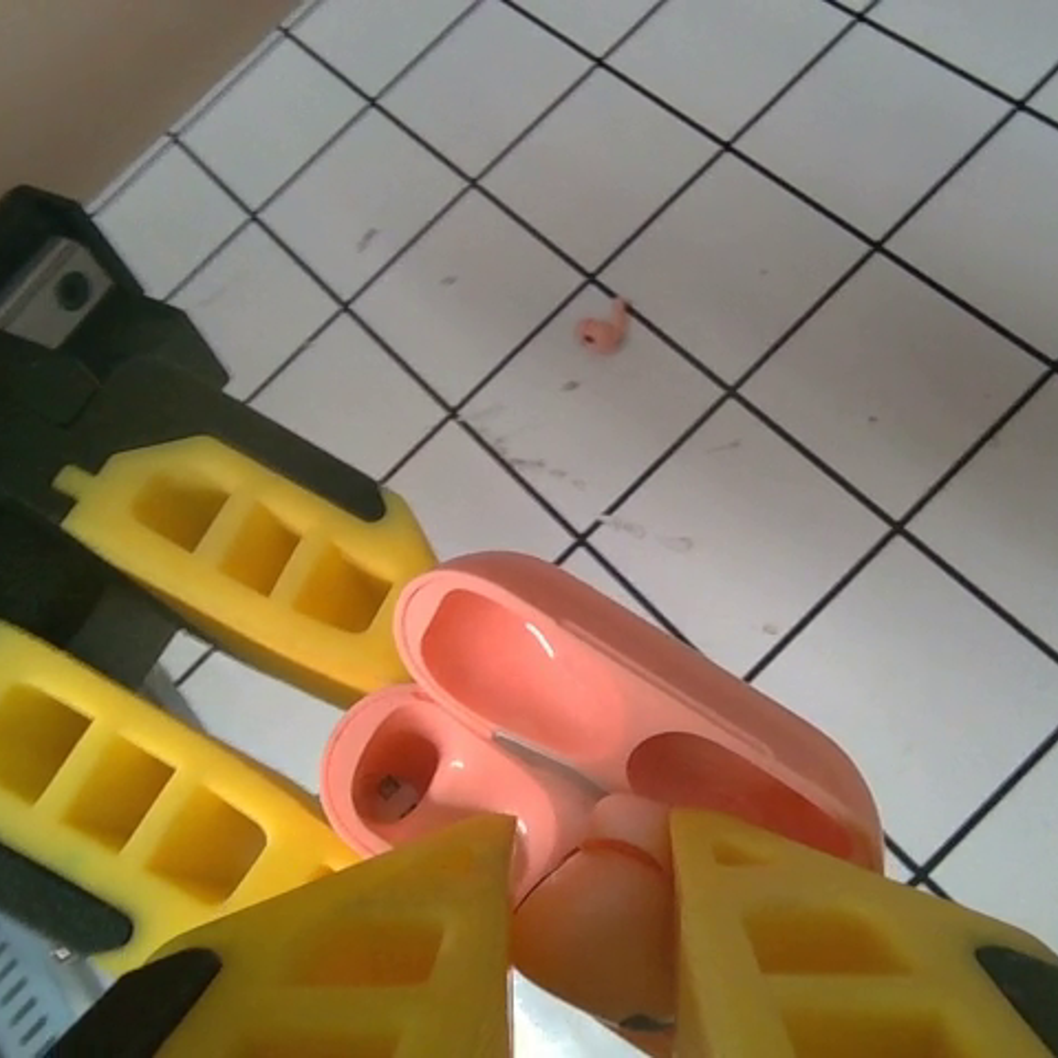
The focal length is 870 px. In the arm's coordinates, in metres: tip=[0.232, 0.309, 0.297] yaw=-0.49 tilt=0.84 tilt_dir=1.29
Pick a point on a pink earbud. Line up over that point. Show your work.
Pink earbud: at (602, 937)
Where the gripper would land: (598, 859)
Gap right in the image ≈ 0.000 m
Gap up in the image ≈ -0.008 m
Image right, in the arm's axes = (cos(yaw), sin(yaw)) = (cos(-0.49), sin(-0.49)) = (0.882, -0.471)
Image up, in the arm's axes = (-sin(yaw), cos(yaw)) = (0.471, 0.882)
Move = gap right * image right + gap up * image up = 0.000 * (0.882, -0.471) + (-0.008) * (0.471, 0.882) = (-0.004, -0.007) m
New position = tip + move = (0.232, 0.309) + (-0.004, -0.007) = (0.228, 0.302) m
Distance to move = sqrt((-0.004)^2 + (-0.007)^2) = 0.008 m
Lined up before the move (within 0.02 m)? 0.008 < 0.02, so yes
